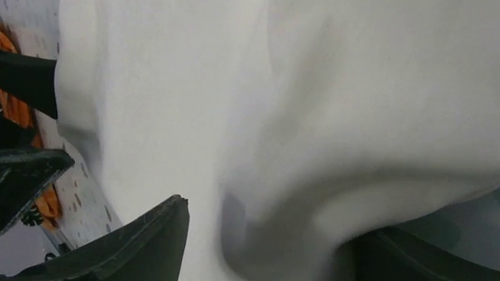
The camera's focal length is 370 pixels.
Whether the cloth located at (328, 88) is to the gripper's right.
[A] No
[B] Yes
B

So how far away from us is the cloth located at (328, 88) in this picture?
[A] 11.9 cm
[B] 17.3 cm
A

